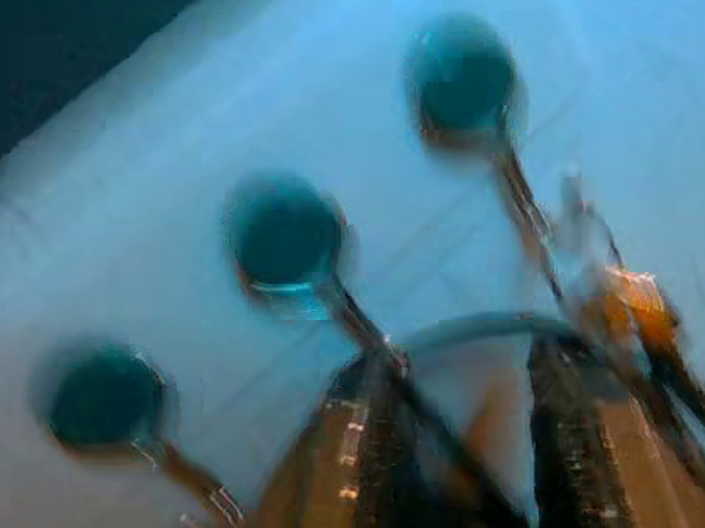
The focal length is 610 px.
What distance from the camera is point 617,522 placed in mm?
64

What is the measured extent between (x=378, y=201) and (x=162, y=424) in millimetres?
57

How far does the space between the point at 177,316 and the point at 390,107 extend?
0.175 ft

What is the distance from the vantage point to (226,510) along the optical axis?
0.385 ft

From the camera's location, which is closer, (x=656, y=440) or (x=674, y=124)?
(x=656, y=440)

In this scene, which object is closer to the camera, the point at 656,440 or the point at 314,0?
the point at 656,440

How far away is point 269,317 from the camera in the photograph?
11.2 cm

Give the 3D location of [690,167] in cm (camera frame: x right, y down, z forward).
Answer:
(7.4, -2.1, 12.8)

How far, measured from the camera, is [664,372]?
109mm

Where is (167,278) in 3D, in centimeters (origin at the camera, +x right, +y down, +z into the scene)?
(-3.2, 0.3, 10.7)

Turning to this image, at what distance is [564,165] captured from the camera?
4.76 inches

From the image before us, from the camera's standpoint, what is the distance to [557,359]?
3.73 inches

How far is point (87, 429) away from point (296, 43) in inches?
3.03

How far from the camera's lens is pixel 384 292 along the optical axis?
0.382 feet

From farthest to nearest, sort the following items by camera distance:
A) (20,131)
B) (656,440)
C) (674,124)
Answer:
(674,124) → (20,131) → (656,440)

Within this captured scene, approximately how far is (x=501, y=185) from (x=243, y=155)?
5.0 centimetres

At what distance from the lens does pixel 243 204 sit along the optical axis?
0.108 metres

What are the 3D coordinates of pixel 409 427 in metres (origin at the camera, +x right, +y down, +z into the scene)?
(0.011, 0.031, 0.111)

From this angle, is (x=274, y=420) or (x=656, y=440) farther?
(x=274, y=420)

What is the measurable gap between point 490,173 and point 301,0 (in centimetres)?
4.6

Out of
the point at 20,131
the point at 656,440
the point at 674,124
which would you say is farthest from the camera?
the point at 674,124

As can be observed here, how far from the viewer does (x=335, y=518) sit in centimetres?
6.9

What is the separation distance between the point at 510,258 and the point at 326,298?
0.038 meters
